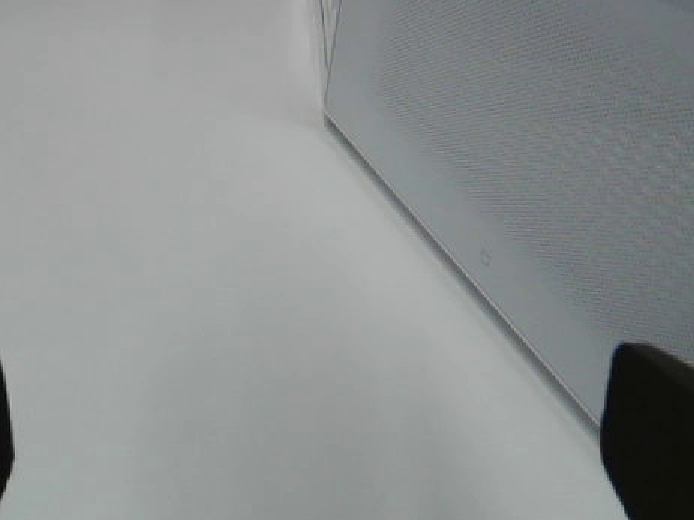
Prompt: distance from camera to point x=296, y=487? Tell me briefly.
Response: The range from the camera to point x=296, y=487 is 359 mm.

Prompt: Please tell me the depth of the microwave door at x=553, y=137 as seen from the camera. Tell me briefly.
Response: From the viewpoint of this photo, the microwave door at x=553, y=137 is 345 mm away.

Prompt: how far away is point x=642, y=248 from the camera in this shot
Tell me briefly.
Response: The distance from the camera to point x=642, y=248 is 325 mm.

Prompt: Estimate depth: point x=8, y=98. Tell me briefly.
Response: From the lens, point x=8, y=98 is about 504 mm away.

